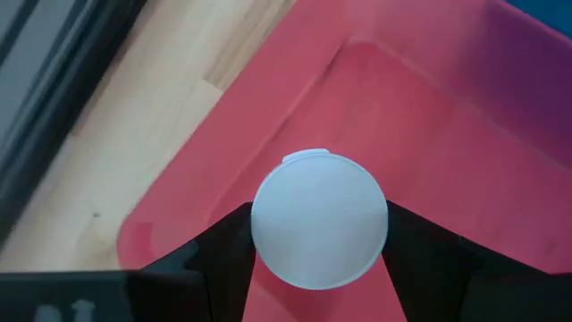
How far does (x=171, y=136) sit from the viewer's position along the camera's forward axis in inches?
8.26

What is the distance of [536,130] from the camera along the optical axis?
6.09 inches

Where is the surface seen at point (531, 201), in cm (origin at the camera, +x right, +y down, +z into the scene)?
(13.8, 2.1, 16.3)

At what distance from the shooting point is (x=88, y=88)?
0.219m

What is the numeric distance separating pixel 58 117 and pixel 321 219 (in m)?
0.222

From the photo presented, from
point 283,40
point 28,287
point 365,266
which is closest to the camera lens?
point 28,287

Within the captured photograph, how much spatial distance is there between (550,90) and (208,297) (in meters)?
0.163

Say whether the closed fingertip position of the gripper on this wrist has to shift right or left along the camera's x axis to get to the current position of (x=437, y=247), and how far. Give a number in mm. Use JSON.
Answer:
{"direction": "right", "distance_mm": 25}

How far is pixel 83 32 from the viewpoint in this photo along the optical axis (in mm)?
206

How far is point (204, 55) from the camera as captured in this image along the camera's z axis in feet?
0.683

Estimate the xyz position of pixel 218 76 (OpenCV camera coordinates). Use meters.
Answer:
(-0.050, -0.062, 0.205)

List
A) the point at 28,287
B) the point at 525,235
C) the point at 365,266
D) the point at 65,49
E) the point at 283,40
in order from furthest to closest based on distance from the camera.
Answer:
the point at 65,49 > the point at 525,235 > the point at 283,40 > the point at 365,266 > the point at 28,287

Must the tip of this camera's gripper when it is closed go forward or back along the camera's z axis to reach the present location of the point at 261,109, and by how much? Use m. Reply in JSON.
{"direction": "forward", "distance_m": 0.061}

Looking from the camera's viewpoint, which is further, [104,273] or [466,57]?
[466,57]

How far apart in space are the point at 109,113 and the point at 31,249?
11.9cm

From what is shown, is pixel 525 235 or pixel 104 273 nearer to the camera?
pixel 104 273

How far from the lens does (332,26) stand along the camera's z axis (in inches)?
6.39

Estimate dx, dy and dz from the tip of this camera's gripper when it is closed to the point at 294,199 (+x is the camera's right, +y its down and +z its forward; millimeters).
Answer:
(-8, -7, -13)

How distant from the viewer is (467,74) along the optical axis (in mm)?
157

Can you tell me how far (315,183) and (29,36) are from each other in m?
0.265

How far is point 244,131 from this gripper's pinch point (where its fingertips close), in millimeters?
84

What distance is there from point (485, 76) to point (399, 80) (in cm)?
4.7

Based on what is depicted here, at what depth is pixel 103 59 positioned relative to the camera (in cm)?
21.7

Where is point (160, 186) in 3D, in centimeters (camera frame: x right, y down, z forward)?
(-6.5, 1.1, 14.7)

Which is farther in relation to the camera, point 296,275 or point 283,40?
point 283,40

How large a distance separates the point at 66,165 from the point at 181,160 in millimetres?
140

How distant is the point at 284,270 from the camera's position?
0.311ft
